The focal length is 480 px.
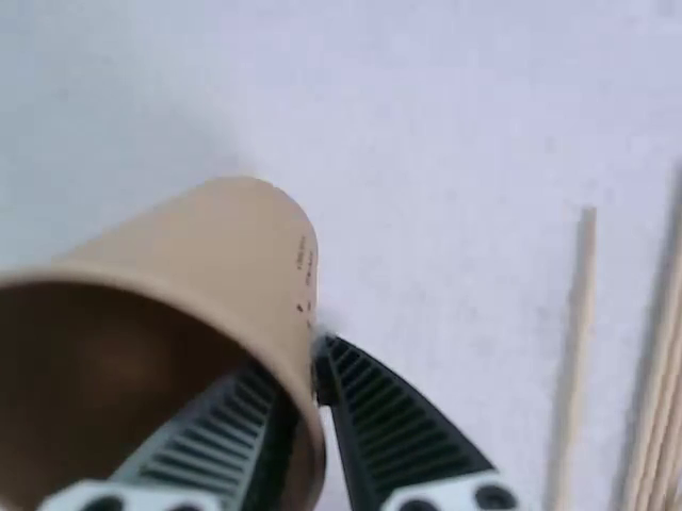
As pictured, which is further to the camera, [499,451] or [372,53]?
[499,451]

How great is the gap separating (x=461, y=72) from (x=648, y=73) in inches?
2.75

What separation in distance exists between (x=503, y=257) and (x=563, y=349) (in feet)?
0.16

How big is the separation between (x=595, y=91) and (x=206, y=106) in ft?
0.51

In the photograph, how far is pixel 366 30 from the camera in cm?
18.9

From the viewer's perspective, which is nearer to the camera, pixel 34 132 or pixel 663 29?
pixel 663 29

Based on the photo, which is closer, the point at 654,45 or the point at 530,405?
the point at 654,45

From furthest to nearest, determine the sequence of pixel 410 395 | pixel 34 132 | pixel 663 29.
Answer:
1. pixel 34 132
2. pixel 663 29
3. pixel 410 395

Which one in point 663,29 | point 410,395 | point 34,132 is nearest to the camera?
point 410,395

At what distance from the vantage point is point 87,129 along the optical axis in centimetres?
21.1

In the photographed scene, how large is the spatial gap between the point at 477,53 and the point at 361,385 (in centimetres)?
14.2

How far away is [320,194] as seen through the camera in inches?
8.14

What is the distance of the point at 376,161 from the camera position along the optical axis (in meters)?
0.20

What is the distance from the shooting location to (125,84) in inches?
8.06

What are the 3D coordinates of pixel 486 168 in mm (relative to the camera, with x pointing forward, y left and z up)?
(197, -59, 36)

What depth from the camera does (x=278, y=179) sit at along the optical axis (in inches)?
8.15

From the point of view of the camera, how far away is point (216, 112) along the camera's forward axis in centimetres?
20.3

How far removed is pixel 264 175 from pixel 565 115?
0.406ft

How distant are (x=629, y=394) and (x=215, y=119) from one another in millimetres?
216

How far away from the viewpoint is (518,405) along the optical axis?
0.22m

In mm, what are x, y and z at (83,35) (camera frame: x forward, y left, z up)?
(201, 108, 93)

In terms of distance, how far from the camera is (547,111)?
190mm

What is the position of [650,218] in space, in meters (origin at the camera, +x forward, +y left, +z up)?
(0.195, -0.125, 0.016)
